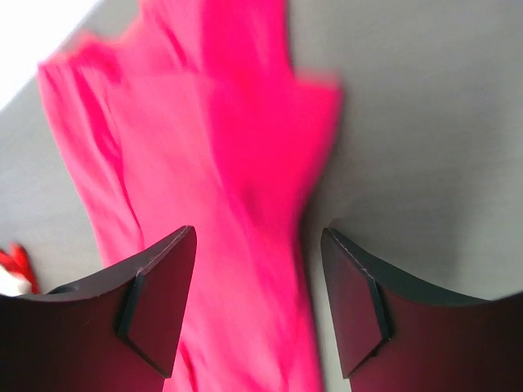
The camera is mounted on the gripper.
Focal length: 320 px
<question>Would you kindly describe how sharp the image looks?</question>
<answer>Rather blurry and soft</answer>
<question>I'm aiming for the cloth near (204, 162): left or right from here? Answer in JSON.</question>
<answer>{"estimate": "left"}</answer>
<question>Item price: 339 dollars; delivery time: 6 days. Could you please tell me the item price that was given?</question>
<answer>339 dollars</answer>
<question>remaining TCP advance to the cloth near (204, 162)? Measure in inches. Roughly is fine. Answer in JSON.</question>
<answer>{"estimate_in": 2}</answer>
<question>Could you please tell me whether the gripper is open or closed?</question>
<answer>The gripper is open, with a gap between its two fingers.</answer>
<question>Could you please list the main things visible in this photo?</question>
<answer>Bright pink fabric, dark gripper fingers, grey surface, partial red-and-white object</answer>
